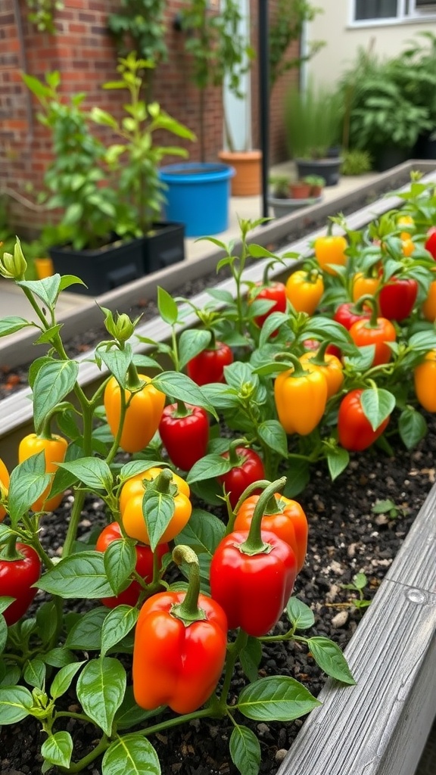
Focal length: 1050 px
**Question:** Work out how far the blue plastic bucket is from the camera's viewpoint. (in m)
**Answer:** 4.49

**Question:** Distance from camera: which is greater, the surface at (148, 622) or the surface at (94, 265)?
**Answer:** surface at (94, 265)

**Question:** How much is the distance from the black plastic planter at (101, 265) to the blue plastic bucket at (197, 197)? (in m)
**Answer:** 1.02

